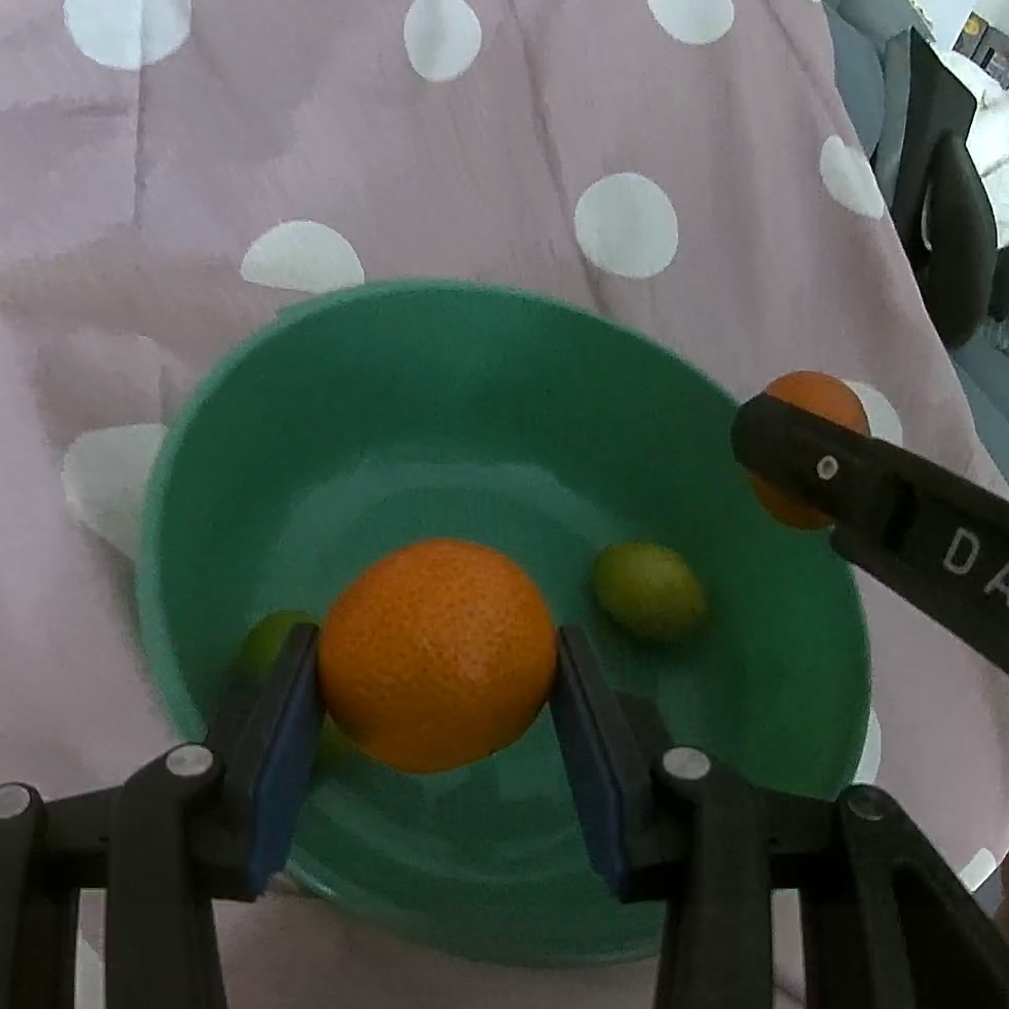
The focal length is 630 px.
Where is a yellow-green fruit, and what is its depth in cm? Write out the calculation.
Position in the image: (646, 589)
Edges: (617, 623), (683, 558)
Size in pixels = √((683 − 617)² + (623 − 558)²) = 93 px
Physical size ≈ 3.3 cm
Depth = focal length × physical size / size in pixels = 630 × 3.3 / 93 = 22.4 cm
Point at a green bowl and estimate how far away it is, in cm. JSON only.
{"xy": [389, 417], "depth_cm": 23.0}
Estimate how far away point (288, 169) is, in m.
0.316
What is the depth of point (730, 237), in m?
0.341
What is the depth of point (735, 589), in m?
0.210
